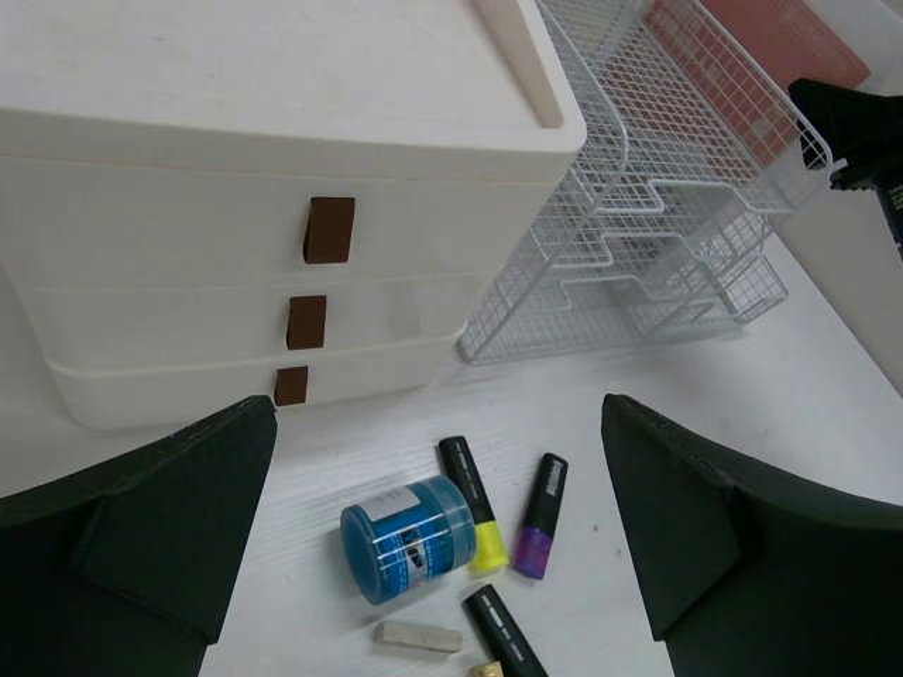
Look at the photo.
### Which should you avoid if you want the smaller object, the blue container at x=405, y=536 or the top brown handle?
the blue container

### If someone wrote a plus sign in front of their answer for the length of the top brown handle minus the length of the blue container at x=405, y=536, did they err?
yes

